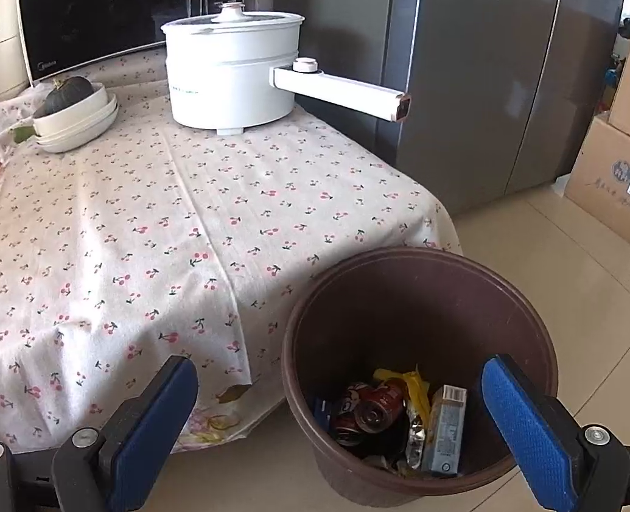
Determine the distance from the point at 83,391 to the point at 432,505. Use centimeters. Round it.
I get 47 cm.
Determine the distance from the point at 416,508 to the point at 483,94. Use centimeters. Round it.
I get 74 cm.
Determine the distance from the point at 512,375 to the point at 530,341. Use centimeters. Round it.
I get 30 cm.
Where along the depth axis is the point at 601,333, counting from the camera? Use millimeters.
637 mm from the camera.
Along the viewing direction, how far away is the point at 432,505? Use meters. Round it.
0.44 m.
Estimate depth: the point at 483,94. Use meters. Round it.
0.63 m, roughly.
